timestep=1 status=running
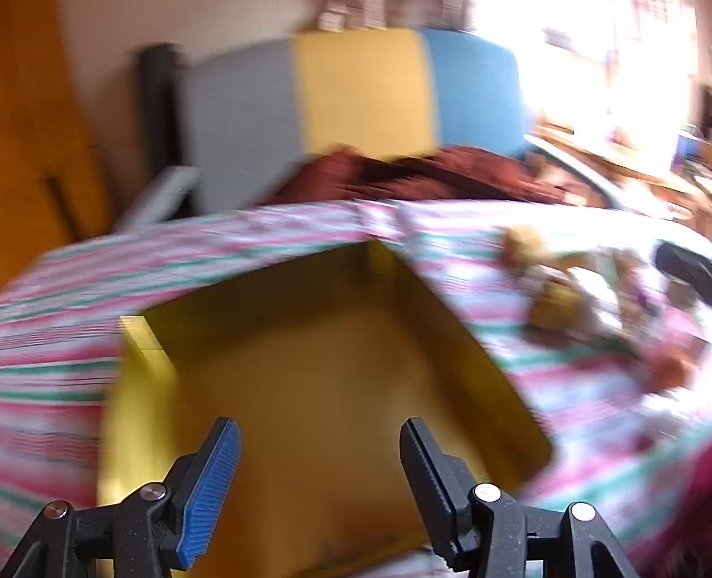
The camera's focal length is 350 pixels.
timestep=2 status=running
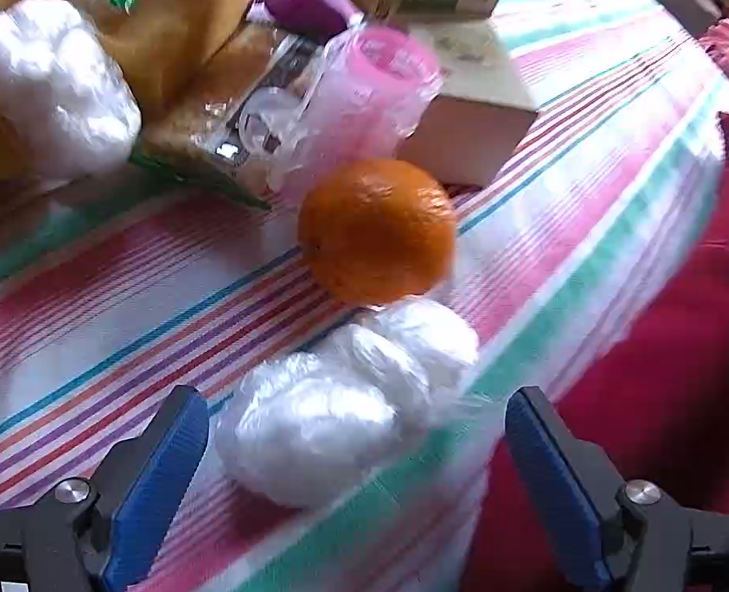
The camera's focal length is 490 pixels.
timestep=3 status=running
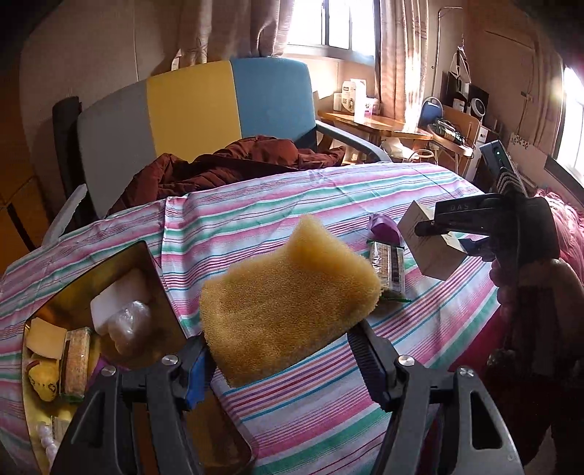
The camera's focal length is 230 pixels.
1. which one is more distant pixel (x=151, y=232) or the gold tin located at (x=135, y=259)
pixel (x=151, y=232)
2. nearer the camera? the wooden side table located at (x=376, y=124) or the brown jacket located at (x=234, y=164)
brown jacket
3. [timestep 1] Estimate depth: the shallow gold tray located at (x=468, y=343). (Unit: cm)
24.7
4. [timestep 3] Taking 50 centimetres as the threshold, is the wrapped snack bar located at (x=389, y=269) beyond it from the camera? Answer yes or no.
no
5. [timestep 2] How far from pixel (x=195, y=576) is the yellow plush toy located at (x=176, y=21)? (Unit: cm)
18.2
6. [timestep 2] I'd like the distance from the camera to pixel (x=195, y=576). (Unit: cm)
11.7
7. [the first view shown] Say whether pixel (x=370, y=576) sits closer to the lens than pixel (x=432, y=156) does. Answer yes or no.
yes
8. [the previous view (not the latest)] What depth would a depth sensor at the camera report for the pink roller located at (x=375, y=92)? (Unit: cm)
13.8
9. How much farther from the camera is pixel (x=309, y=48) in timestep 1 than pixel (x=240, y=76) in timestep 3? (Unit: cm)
13.5
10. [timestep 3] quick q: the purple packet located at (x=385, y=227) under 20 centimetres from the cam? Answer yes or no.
no
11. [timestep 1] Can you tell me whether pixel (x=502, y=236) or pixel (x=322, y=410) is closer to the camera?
pixel (x=322, y=410)
